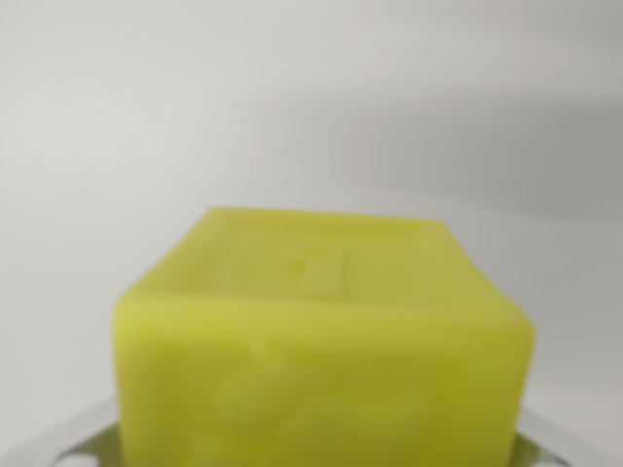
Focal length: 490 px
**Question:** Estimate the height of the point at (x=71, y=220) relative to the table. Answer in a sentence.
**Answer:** Its height is 0.000 metres.

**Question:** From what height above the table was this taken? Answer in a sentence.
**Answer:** It's 0.281 metres up.

